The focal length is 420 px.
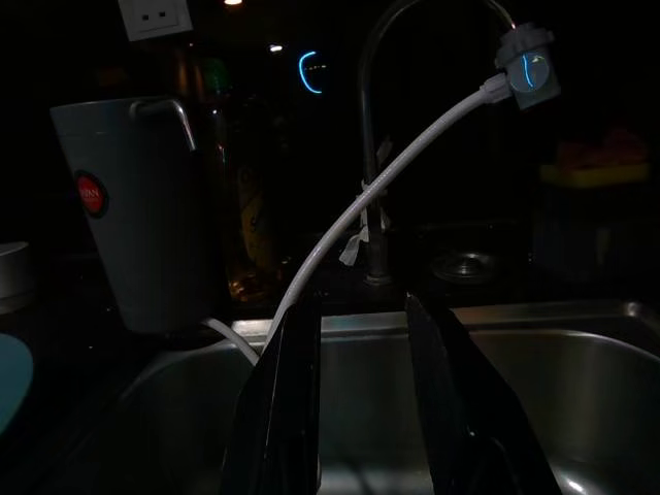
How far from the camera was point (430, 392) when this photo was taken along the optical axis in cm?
8.1

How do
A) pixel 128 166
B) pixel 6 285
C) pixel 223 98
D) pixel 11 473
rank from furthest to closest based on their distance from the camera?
pixel 6 285 → pixel 223 98 → pixel 128 166 → pixel 11 473

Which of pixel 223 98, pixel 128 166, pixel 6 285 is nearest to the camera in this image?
pixel 128 166

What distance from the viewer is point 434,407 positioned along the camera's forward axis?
0.255 feet

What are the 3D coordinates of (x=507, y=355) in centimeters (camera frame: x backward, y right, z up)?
(-40.8, 17.5, -11.3)

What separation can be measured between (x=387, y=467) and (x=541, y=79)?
408 millimetres

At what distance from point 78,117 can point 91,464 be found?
0.298 meters

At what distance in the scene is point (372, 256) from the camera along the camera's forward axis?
449 mm

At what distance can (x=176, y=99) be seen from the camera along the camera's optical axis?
297 mm

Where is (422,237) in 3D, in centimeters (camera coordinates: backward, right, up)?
(-51.6, 11.3, 0.4)

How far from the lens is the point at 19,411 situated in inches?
12.69

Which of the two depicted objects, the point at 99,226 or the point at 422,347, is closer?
the point at 422,347

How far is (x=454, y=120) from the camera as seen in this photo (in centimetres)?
32.2

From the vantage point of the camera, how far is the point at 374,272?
47.0 cm

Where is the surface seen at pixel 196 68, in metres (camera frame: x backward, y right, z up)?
(-0.449, -0.147, 0.188)

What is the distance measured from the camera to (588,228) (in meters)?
0.407

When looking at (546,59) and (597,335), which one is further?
(597,335)

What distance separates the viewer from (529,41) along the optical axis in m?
0.300

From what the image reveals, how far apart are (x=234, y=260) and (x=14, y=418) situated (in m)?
0.230

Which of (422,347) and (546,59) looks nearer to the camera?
(422,347)

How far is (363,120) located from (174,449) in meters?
0.389

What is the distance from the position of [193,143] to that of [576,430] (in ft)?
1.439

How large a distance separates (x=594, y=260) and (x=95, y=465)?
50.1 centimetres
